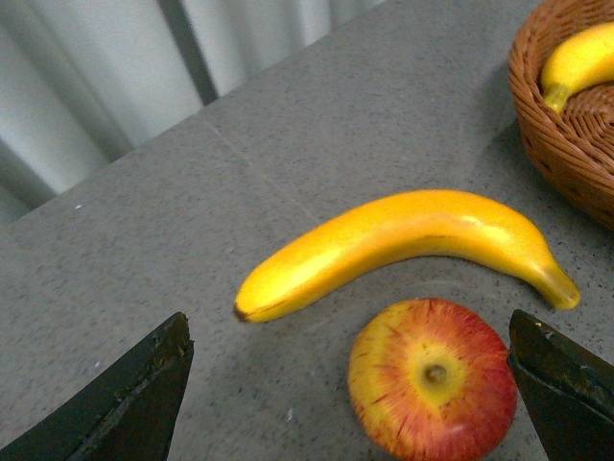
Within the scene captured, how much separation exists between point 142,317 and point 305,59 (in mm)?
311

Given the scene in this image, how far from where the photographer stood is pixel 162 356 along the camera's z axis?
0.278 feet

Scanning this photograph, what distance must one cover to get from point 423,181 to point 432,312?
149mm

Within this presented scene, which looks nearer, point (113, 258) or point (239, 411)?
point (239, 411)

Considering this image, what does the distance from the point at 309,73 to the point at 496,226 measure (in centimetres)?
26.2

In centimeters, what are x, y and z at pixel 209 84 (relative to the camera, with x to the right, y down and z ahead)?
(-10.0, -15.7, 39.2)

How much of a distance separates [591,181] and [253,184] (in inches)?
8.86

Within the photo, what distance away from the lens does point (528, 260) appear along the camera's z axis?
0.213 m

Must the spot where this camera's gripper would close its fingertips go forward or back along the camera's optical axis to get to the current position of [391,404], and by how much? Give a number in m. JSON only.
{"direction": "forward", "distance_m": 0.046}

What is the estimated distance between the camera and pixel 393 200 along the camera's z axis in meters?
0.229

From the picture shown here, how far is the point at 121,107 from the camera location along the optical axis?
0.354 metres

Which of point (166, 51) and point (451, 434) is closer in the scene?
point (451, 434)

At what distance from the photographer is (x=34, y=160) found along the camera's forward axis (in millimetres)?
324

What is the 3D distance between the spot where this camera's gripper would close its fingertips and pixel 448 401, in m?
0.076

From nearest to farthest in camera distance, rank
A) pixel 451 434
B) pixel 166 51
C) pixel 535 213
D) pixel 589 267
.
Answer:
pixel 451 434 → pixel 589 267 → pixel 535 213 → pixel 166 51

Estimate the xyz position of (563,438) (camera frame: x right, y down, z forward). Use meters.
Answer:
(0.054, 0.043, 0.080)

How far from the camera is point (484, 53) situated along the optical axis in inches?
14.63

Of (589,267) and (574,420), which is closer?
(574,420)

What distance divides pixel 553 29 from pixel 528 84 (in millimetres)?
91

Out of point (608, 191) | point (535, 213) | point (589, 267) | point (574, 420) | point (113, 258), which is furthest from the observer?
point (113, 258)

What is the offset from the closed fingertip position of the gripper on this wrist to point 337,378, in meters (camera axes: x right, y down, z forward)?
(0.008, 0.059, 0.115)

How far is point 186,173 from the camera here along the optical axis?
33.2 cm

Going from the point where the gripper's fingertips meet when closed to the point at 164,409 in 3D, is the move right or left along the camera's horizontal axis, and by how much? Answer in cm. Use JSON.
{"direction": "left", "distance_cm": 4.2}

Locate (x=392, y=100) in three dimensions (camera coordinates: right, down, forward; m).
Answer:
(0.079, -0.125, 0.350)

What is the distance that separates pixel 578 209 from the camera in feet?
0.841

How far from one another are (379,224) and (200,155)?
0.636ft

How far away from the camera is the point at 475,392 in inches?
5.71
